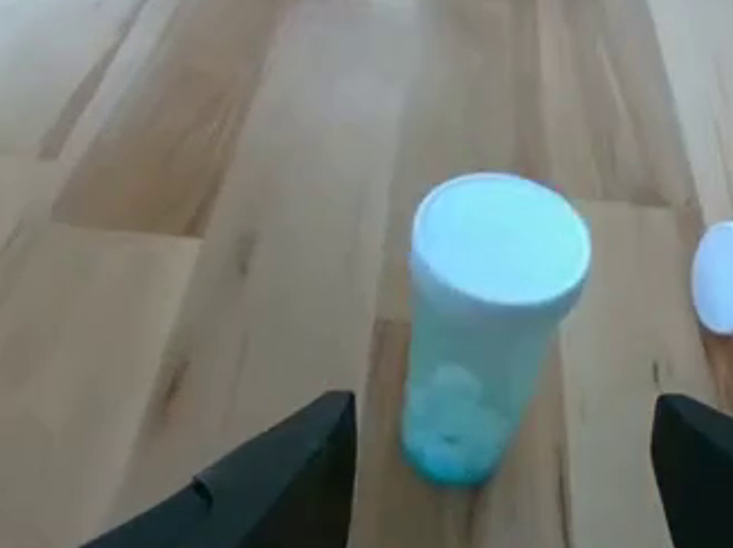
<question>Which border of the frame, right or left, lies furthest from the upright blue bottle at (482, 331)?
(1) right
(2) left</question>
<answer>(2) left</answer>
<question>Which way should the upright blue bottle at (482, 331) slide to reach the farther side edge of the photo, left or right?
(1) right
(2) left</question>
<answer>(2) left</answer>
